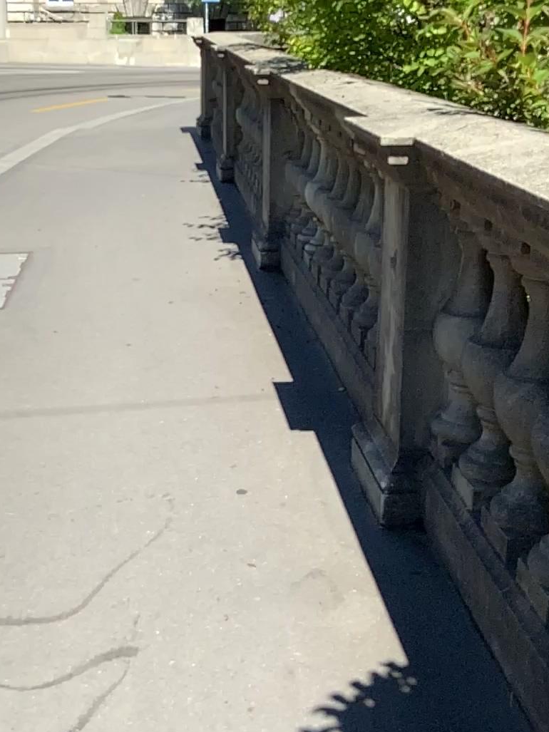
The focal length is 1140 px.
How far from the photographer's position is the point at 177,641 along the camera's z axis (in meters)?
2.54

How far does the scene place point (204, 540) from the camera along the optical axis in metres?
3.02

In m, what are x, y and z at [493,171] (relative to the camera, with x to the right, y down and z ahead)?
(0.42, -0.37, 2.19)

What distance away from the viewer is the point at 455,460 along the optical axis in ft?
9.60

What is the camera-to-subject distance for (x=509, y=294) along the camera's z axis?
2641 millimetres

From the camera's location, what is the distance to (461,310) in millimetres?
2915

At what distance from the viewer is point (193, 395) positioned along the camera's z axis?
4.13m

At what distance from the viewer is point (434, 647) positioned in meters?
2.53

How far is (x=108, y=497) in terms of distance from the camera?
3275mm

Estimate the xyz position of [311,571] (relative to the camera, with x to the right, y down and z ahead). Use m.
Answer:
(0.09, 0.51, 2.86)

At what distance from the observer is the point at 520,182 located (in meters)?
2.04
